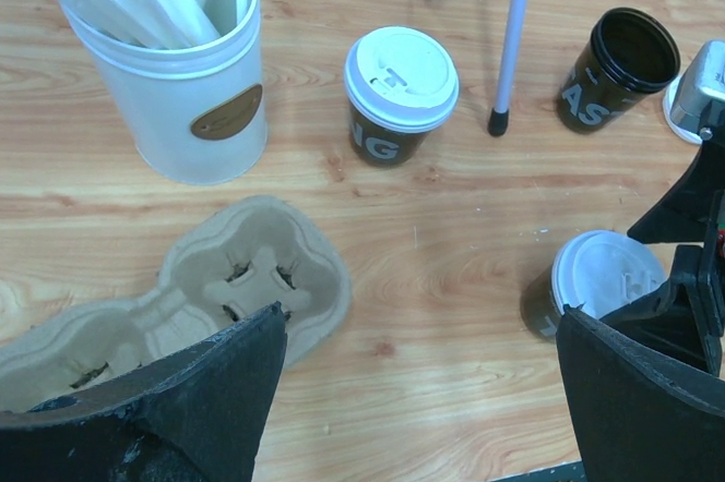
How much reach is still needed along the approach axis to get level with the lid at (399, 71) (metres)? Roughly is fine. 0.25 m.
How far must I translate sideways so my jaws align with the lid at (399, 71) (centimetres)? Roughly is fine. 2 cm to the left.
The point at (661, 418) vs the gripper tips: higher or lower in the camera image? Lower.
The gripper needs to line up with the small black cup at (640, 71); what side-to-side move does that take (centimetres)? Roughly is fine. 21 cm to the right.
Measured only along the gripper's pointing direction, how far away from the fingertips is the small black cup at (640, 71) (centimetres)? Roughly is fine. 35 cm.
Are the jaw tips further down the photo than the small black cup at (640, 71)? Yes.
